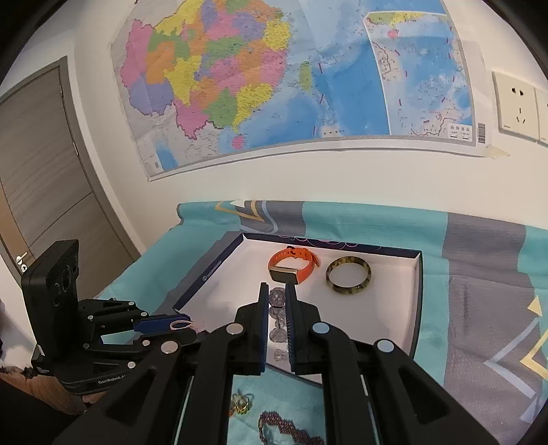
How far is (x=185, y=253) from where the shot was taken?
44.2cm

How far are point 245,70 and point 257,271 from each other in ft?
1.131

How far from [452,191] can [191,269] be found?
1.542 feet

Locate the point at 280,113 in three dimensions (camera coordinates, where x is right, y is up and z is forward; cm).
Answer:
(0.8, 20.3, 30.2)

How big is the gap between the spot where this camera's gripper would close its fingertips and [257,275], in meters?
0.193

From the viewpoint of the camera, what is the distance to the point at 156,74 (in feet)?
1.151

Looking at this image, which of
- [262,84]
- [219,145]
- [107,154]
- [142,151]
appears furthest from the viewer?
[107,154]

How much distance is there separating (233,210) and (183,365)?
435 millimetres

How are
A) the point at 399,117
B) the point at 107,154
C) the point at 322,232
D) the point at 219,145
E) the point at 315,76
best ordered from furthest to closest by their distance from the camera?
the point at 107,154 → the point at 219,145 → the point at 322,232 → the point at 315,76 → the point at 399,117

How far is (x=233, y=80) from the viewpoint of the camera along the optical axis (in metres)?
0.295

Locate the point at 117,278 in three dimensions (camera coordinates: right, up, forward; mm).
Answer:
(-410, -110, 426)

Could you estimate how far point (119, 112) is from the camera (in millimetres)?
533

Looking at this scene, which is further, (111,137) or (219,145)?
(111,137)

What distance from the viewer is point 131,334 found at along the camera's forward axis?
271 mm

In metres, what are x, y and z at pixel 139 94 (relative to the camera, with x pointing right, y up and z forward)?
(-0.412, 0.432, 0.425)

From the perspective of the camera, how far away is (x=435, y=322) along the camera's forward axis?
0.554 ft

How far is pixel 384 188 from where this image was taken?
0.952 feet

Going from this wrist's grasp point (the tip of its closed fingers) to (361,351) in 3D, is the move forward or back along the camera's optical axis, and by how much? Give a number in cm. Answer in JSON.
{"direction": "back", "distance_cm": 5.9}

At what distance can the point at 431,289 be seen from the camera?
201 millimetres

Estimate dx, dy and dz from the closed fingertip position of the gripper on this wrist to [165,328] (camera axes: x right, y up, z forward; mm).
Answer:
(-111, -55, 46)

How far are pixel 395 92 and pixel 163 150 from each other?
0.597 m

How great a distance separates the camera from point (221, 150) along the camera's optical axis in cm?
41.6

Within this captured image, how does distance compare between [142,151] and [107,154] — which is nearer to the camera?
[142,151]

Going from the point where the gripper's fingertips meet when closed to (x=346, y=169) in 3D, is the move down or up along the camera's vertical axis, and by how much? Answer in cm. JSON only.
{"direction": "up", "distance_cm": 14.4}

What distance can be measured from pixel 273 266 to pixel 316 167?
0.179m

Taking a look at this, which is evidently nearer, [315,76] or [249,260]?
[315,76]

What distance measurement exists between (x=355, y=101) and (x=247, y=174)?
26.1 centimetres
